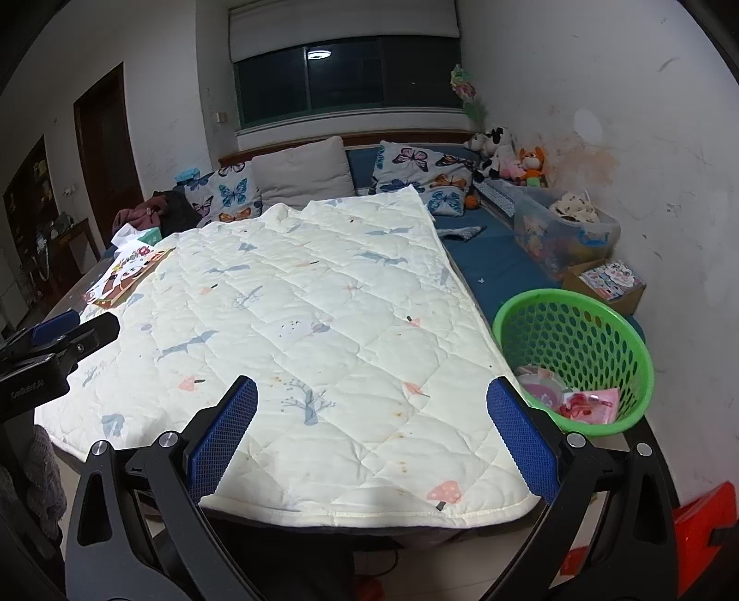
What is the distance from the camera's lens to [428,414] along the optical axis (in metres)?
0.23

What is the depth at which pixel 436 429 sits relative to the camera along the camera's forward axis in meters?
0.21

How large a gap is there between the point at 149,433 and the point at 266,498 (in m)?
0.16

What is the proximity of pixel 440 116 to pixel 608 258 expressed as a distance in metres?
1.89

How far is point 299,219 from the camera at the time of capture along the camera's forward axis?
652mm

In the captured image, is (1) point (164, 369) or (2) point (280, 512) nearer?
(2) point (280, 512)

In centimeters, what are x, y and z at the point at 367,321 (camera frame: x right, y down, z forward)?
(-0.5, 2.7, 33.5)

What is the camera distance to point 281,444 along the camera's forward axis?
210 millimetres

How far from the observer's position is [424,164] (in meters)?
1.52

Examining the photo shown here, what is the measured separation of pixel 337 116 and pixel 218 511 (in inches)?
100.04

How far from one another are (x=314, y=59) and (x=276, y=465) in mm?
2789

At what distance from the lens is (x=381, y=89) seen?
200.7 centimetres

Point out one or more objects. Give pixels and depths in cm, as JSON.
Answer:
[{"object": "green basket", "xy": [600, 324], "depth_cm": 36.4}]

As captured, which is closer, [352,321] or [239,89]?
[352,321]

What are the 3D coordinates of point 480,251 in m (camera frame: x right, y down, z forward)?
(0.439, -0.188, 1.084)

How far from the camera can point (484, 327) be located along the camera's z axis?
30.9cm

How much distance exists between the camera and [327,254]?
1.586ft

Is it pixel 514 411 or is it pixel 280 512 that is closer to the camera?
pixel 514 411
